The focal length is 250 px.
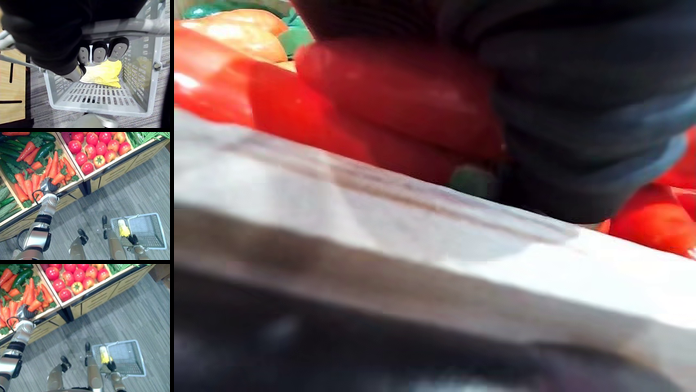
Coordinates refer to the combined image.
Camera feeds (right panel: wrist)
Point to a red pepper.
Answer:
[403, 99]

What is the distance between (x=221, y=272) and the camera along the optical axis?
0.162ft

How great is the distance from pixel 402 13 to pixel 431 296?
0.234 feet

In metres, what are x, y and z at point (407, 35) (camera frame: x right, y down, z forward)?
(-0.009, -0.047, 0.068)

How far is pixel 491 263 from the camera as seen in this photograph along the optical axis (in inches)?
2.38

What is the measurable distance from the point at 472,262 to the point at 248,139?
2.67 inches

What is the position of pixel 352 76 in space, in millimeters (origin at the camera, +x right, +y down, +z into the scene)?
(-25, -36, 70)

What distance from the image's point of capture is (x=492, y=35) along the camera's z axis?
57 millimetres

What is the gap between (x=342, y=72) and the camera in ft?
0.229

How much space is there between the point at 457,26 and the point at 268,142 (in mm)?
58

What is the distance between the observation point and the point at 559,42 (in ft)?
0.193

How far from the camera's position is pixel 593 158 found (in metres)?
0.061

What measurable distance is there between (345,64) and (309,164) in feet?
0.100

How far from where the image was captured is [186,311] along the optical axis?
4.4 cm

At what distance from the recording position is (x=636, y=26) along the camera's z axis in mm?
52
